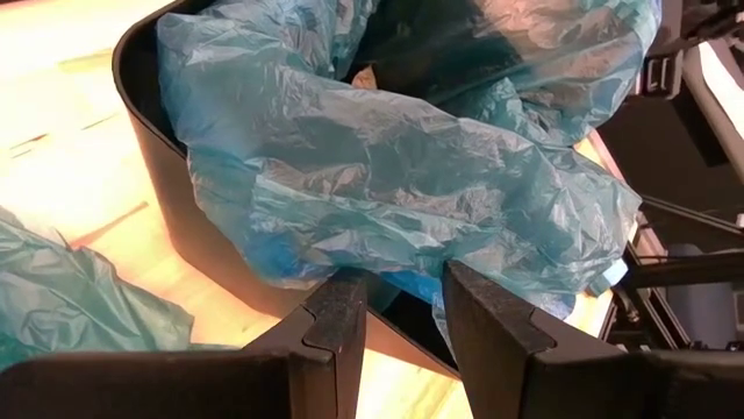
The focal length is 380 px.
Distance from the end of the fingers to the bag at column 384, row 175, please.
Roughly 3.2 cm.

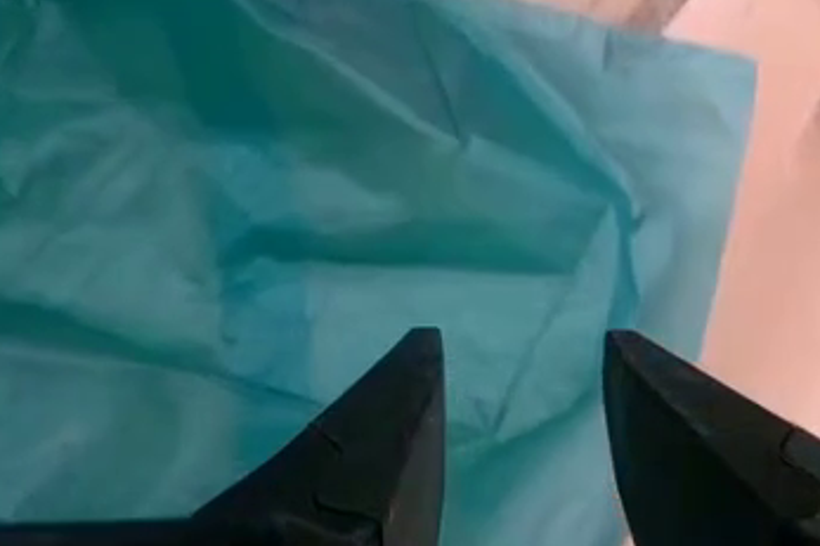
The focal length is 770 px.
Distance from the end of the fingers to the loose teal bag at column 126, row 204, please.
Roughly 7.6 cm.

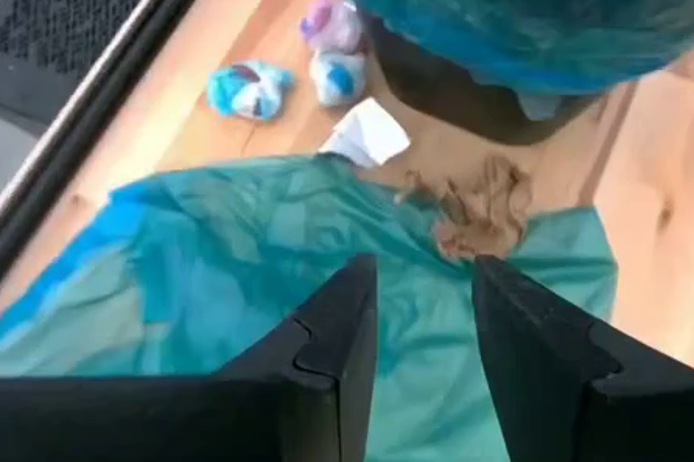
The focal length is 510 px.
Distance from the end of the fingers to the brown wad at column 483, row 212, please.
Roughly 23.9 cm.

